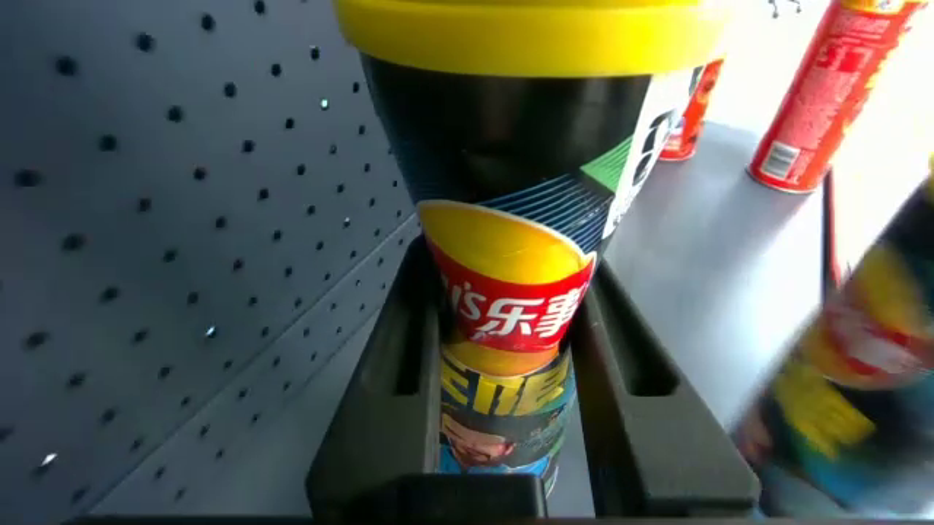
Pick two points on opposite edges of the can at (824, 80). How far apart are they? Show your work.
Real span ~ 6.0 cm
Edge pixels: (800, 66), (863, 103)
Span in the image = sqrt((863 - 800)**2 + (103 - 66)**2) = 73 px
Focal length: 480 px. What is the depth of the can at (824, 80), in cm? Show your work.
Depth = focal length * real span / span in the image = 480 * 6.0 / 73 = 39.5 cm
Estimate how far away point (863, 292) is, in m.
0.153
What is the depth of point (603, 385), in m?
0.084
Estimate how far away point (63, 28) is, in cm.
16.2
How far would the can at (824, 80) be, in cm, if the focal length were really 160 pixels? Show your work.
Depth = focal length * real span / span in the image = 160 * 6.0 / 73 = 13.2 cm
